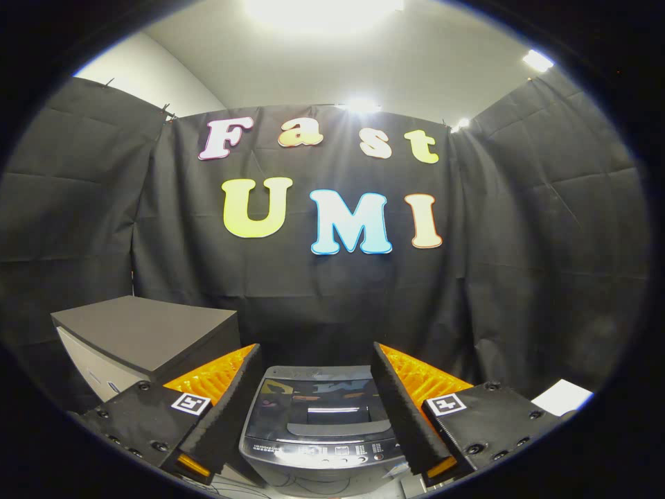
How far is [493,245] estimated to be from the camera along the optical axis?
0.813m

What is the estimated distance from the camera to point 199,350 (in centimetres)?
28.0

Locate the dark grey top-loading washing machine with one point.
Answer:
[321,430]

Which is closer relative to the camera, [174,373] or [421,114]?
[174,373]

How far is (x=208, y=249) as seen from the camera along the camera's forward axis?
834 mm

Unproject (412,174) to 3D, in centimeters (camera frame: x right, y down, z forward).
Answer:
(41.4, -44.0, 103.7)

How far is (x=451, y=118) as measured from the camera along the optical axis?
1.939 m

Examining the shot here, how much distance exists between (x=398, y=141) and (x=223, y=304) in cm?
129.4

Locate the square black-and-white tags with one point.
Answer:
(190, 403)

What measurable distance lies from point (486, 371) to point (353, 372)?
732 mm

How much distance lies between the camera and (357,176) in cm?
98.6

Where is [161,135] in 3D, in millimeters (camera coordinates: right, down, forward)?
(-930, -736, 778)

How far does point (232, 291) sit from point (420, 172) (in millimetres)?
1120

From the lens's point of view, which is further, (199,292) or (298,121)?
(298,121)

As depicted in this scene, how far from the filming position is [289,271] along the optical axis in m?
0.867

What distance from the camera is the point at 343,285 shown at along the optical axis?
885 millimetres

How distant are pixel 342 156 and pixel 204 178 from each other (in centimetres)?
66.9

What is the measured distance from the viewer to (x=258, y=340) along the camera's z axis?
0.834 m
